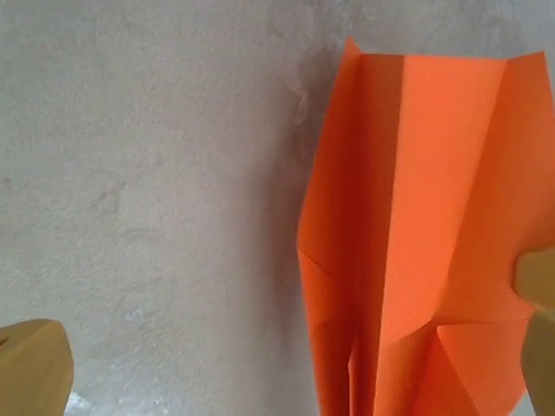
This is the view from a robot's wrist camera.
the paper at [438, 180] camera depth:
7 in.
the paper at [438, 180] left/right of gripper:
Right.
